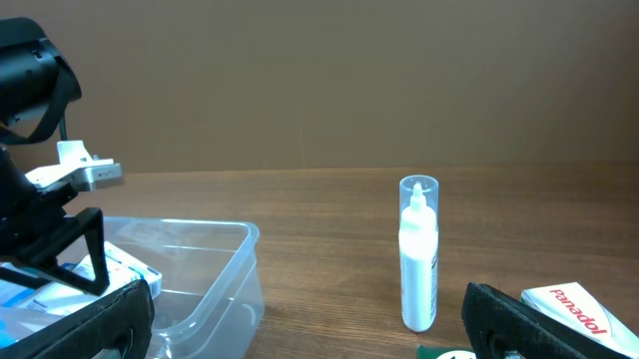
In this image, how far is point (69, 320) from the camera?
0.217 ft

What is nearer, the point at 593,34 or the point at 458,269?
the point at 458,269

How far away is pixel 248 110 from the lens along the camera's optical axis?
64.7 cm

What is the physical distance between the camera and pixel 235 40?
588 mm

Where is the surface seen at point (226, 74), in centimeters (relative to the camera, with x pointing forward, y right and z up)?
(62.2, -17.4, 20.1)

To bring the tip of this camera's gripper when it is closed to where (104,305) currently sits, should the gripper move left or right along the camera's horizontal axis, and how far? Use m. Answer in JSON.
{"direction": "left", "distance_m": 0.048}

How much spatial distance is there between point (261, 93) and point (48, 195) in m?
0.427

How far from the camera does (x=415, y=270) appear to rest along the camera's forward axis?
0.854 feet

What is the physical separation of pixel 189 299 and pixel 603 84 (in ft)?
2.164

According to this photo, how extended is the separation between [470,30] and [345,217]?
1.140ft

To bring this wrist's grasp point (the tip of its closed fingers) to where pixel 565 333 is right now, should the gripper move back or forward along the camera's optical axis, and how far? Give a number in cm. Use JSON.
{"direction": "back", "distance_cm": 3.1}

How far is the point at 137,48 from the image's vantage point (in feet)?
2.104

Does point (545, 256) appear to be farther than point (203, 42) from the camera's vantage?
No

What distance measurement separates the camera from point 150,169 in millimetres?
781

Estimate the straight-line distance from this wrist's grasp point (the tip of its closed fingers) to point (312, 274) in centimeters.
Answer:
29.8

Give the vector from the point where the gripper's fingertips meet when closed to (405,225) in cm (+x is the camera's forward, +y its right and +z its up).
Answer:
(16.6, 7.2, -0.4)

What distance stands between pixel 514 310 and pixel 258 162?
0.648 m

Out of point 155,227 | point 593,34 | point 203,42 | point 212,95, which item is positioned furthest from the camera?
point 212,95

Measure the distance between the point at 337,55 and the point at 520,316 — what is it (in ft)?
1.787

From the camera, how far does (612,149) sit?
1.731 feet

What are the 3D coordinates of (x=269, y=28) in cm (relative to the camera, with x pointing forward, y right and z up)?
(56.4, -8.3, 26.3)

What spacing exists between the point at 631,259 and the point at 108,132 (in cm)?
94.7

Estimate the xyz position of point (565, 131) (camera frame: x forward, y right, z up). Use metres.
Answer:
(0.531, 0.412, 0.078)

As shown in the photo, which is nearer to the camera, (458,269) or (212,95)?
(458,269)

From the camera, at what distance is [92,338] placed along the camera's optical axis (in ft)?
0.224

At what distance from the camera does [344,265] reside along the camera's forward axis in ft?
1.277

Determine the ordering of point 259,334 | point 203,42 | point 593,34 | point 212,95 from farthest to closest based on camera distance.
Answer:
point 212,95 > point 203,42 > point 593,34 > point 259,334
